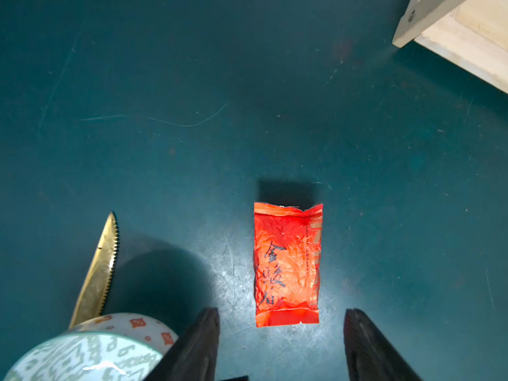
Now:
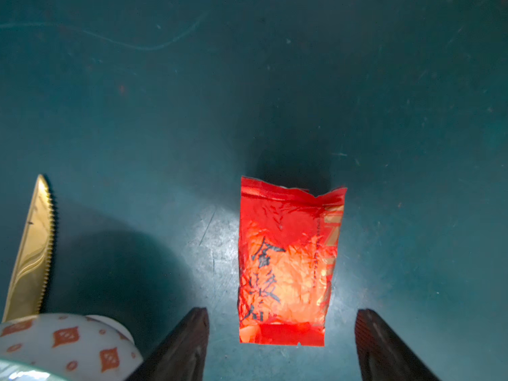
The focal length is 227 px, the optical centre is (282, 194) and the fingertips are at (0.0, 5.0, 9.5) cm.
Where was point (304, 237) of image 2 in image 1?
[298, 238]
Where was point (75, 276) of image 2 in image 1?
[129, 287]
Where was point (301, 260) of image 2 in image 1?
[297, 255]
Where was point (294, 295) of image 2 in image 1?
[294, 281]
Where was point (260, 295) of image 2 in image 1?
[270, 282]
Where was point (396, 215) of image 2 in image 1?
[360, 221]
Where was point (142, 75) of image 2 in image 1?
[185, 141]
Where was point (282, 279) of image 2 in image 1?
[285, 270]
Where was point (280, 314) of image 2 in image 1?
[286, 296]
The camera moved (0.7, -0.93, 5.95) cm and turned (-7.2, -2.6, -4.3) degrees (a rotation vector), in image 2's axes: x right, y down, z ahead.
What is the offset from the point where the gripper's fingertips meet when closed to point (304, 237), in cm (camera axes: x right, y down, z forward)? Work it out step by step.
Same point in image 1: (298, 238)
Lens distortion: small
With the camera's turn undone = (298, 238) rotated by (7.2, 2.6, 4.3) degrees = (306, 211)
Shift in y = 211 - 237 = -26 px
Pixels from centre = 211 - 194 = 17 px
Depth = (focal length * move down - pixels from centre * move ahead) / shift = (227 * (-0.93) - 17 * 5.95) / (-26) = (-211.11 - 101.15) / (-26) = -312.26 / (-26) = 12.0 cm
Right of the camera ≈ 1.2 cm
Down from the camera ≈ 2.1 cm
From the fingertips = (right, down, depth) - fingertips = (1.2, 2.1, 12.0) - (0.0, 5.0, 9.5) = (1.2, -2.9, 2.5) cm
Would closing now pinch that exact spot? no
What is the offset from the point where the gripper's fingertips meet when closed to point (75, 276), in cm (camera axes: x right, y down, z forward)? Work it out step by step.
Same point in image 1: (129, 287)
Lens distortion: small
With the camera's turn undone = (129, 287) rotated by (7.2, 2.6, 4.3) degrees = (144, 243)
Shift in x = 144 - 75 = 69 px
Pixels from centre = 144 - 282 = -138 px
Depth = (focal length * move right - pixels from centre * move ahead) / shift = (227 * 0.7 - (-138) * 5.95) / 69 = (158.9 - (-821.1)) / 69 = 980 / 69 = 14.2 cm
Right of the camera ≈ -13.0 cm
Down from the camera ≈ 4.9 cm
From the fingertips = (right, down, depth) - fingertips = (-13.0, 4.9, 14.2) - (0.0, 5.0, 9.5) = (-13.0, -0.1, 4.7) cm
Would closing now pinch that exact spot? no
